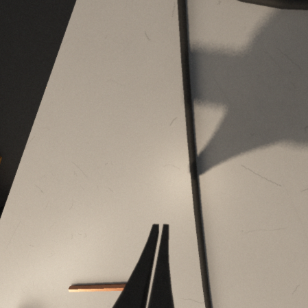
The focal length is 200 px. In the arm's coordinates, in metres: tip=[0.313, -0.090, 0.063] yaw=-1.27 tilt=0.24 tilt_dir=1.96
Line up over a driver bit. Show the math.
Driver bit: at (97, 287)
Spot straight below the gripper: (180, 192)
Offset right in the image ≈ -0.073 m
Offset up in the image ≈ -0.100 m
Image right, in the arm's axes = (cos(yaw), sin(yaw)) = (cos(-1.27), sin(-1.27)) = (0.296, -0.955)
Image up, in the arm's axes = (-sin(yaw), cos(yaw)) = (0.955, 0.296)
Move = offset right × image right + offset up × image up = -0.073 × (0.296, -0.955) + (-0.100) × (0.955, 0.296) = (-0.117, 0.040) m
Target = tip + move = (0.313, -0.090) + (-0.117, 0.040) = (0.196, -0.050) m
Distance to move = √((-0.117)² + 0.040²) = 0.124 m
Already lined up (within 0.02 m)? 0.124 ≥ 0.02, so no
